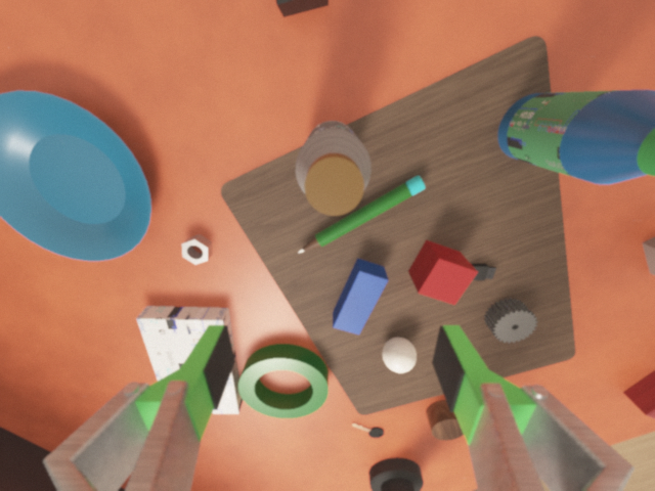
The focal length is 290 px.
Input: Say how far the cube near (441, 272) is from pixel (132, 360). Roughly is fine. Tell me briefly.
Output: 16 inches or so.
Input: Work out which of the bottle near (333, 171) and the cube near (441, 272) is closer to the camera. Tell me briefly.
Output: The bottle, I think.
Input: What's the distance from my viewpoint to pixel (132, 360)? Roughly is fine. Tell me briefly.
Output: 15 inches or so.
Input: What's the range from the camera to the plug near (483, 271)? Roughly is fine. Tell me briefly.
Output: It's about 12 inches away.
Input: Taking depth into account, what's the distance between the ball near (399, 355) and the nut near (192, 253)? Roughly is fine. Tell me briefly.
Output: Somewhere around 10 inches.
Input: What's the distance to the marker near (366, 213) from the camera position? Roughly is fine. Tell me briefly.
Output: That's 11 inches.
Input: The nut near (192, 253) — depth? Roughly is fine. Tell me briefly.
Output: Around 12 inches.
